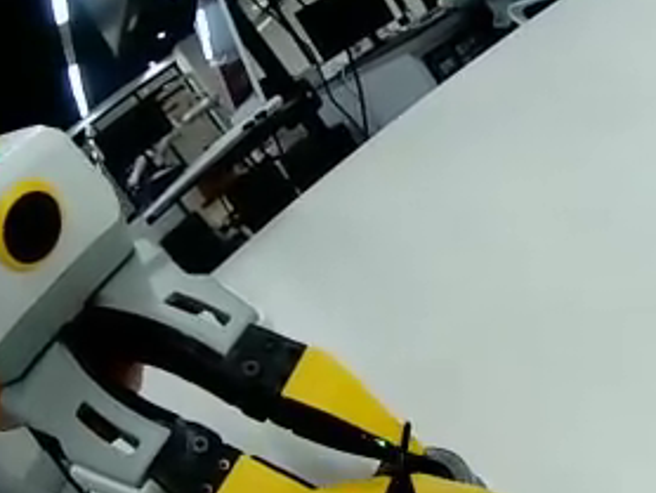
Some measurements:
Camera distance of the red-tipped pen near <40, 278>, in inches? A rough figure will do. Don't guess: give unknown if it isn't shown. unknown
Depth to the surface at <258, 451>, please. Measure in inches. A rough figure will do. 9 in
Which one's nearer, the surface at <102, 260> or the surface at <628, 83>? the surface at <102, 260>
